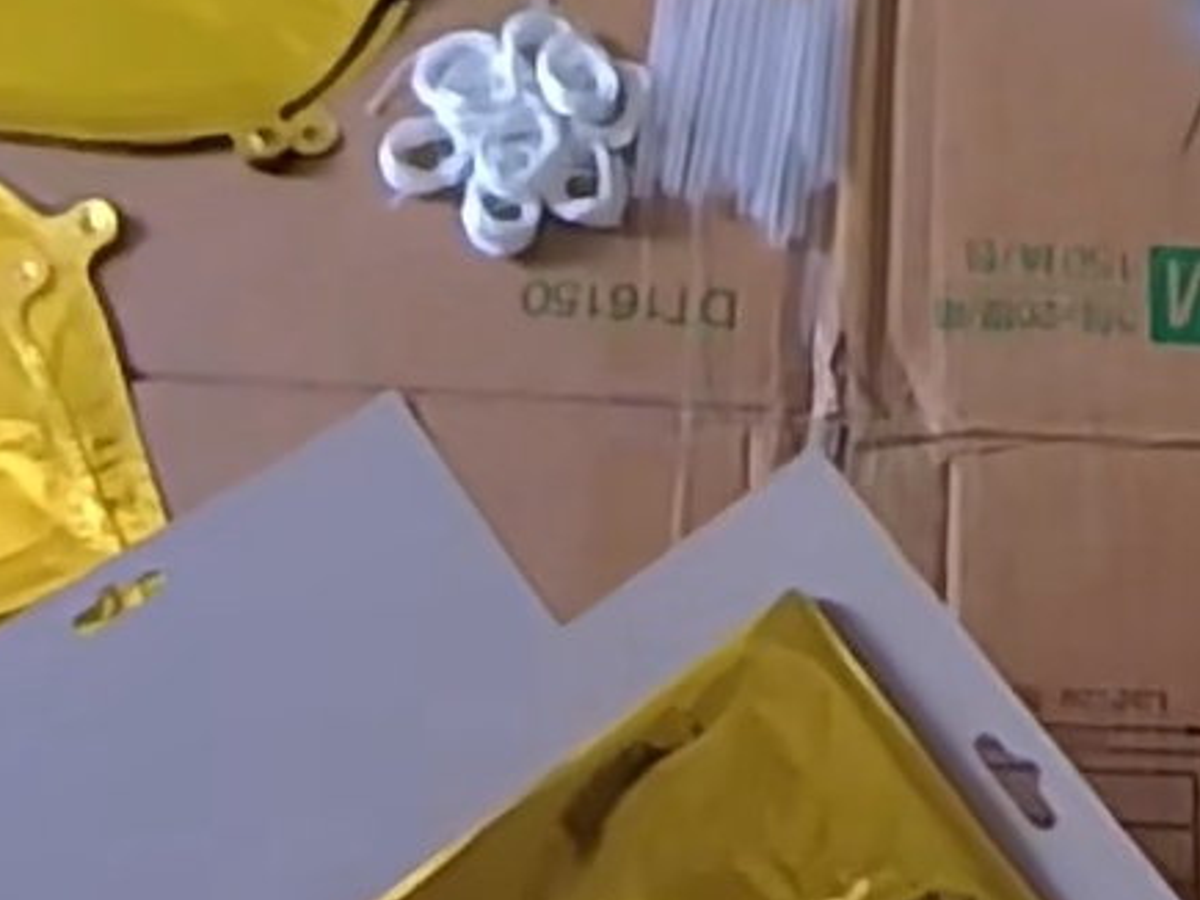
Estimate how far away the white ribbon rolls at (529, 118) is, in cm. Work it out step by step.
Opposite edges: (381, 136), (638, 136)
Actual span ≈ 7.7 cm
Span in pixels = 638 - 381 = 257 px
Focal length ≈ 1950 px
Distance = focal length * actual span / span in pixels = 1950 * 7.7 / 257 = 58.4 cm
